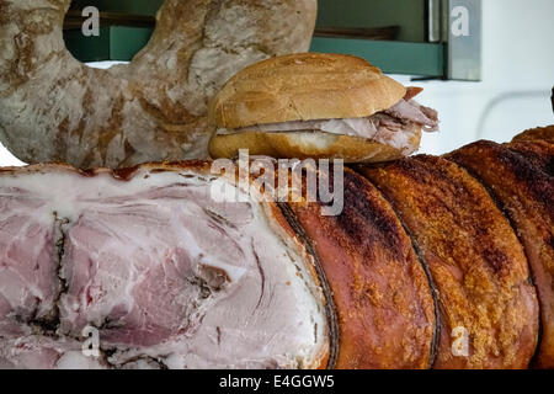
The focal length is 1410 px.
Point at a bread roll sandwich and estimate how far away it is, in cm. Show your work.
Pixel: (318, 112)
Edges: (209, 110), (436, 115)
Span in pixels = sqrt((436 - 209)^2 + (115 - 110)^2) = 227 px
True span: about 15.5 cm
Distance = focal length * true span / span in pixels = 1410 * 15.5 / 227 = 96.3 cm
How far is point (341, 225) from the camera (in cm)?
91.9
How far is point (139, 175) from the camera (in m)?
0.906
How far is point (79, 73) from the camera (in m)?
1.143
